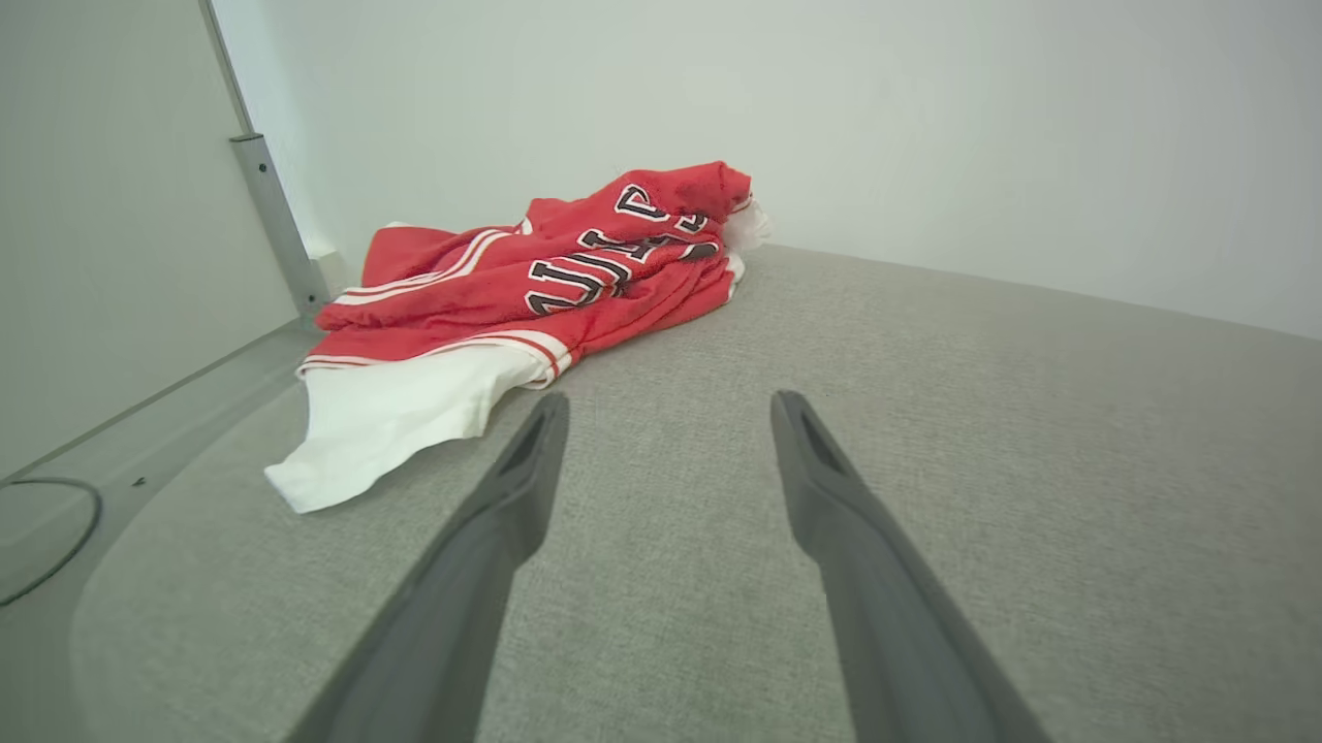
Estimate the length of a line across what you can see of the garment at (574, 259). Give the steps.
Real size ≈ 29.9 cm
Edge pixels: (308, 393), (744, 174)
Size in pixels = √((744 − 308)² + (393 − 174)²) = 488 px
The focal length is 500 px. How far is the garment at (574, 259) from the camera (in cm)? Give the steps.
Depth = focal length × real size ÷ size in pixels = 500 × 29.9 ÷ 488 = 30.6 cm
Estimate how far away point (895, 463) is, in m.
0.243
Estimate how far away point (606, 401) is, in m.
0.279
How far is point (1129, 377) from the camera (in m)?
0.301
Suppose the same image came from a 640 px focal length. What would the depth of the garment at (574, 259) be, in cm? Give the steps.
Depth = focal length × real size ÷ size in pixels = 640 × 29.9 ÷ 488 = 39.2 cm
